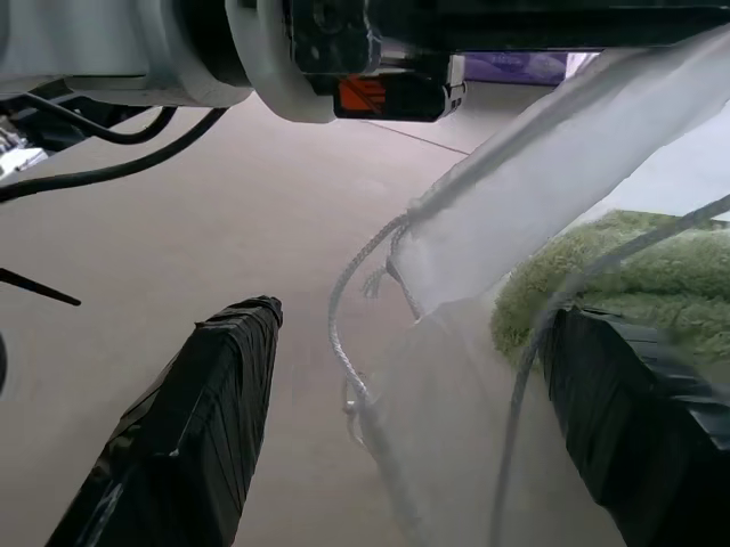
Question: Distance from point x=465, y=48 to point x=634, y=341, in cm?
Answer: 6.5 centimeters.

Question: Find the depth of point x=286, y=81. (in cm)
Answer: 10.4 centimeters.

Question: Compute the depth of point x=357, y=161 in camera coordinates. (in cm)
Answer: 37.7 centimeters.

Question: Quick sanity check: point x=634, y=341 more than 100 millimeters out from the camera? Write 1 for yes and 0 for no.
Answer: 0

